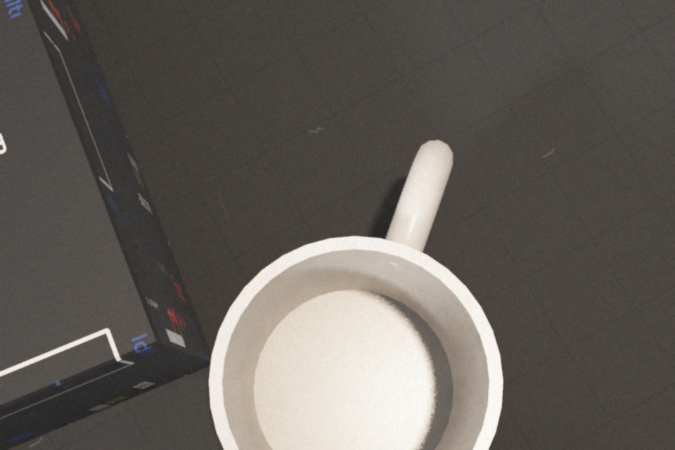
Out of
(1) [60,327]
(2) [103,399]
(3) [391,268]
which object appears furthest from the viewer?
(2) [103,399]

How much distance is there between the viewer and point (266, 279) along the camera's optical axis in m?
0.24

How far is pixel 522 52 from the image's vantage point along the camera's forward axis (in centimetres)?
33.5

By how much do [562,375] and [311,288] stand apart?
0.09 meters

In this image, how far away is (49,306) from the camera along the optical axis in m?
0.23

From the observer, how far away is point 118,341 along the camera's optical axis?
22.4cm

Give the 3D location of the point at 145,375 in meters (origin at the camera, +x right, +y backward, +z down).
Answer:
(-0.052, -0.270, 0.040)

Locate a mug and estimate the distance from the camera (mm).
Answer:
(360, 343), 314 mm

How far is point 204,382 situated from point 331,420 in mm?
42

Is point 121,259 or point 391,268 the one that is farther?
point 391,268

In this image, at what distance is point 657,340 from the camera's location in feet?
1.04

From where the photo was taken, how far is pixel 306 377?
31.2 cm

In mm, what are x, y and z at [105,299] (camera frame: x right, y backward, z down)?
(-52, -225, 17)

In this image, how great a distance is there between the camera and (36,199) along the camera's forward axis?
0.23m

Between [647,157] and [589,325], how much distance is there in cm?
5.9

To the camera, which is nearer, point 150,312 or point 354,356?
point 150,312

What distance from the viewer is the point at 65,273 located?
227 millimetres

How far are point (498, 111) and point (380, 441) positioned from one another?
11.4 cm
